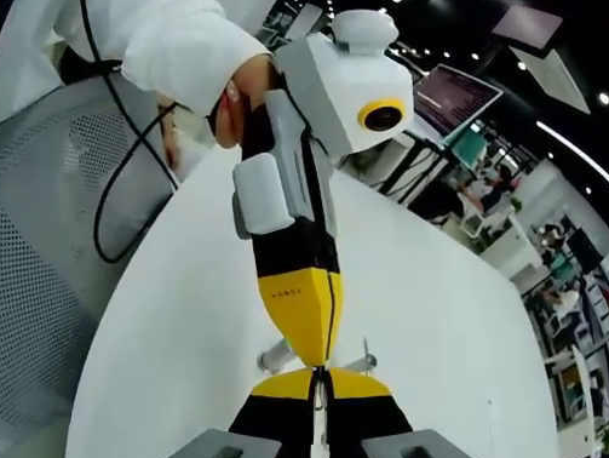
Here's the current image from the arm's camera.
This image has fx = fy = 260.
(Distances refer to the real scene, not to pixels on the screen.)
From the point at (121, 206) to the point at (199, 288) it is 127 mm.
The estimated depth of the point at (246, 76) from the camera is 130 mm.
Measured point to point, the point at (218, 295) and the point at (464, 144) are 1944 mm apart.
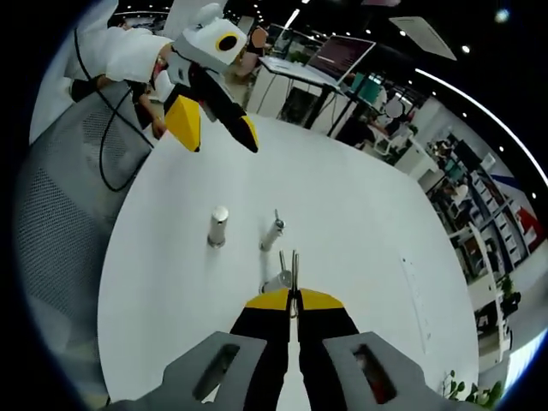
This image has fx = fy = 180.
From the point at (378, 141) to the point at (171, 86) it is 2633 mm.
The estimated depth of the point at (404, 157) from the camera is 2989 mm.
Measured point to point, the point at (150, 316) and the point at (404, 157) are 4005 mm apart.
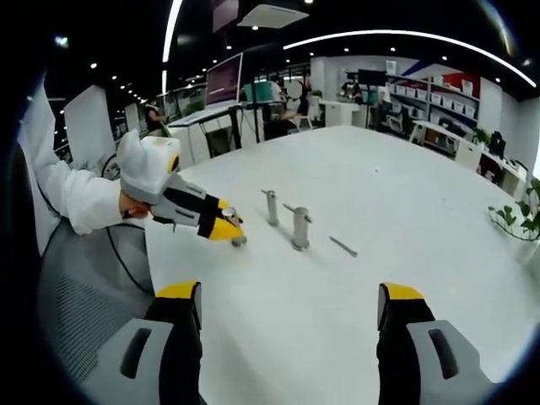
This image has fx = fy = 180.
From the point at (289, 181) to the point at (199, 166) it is 352 mm.
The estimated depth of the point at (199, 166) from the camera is 577 mm.
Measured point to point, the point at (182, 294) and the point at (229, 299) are 134 mm apart.
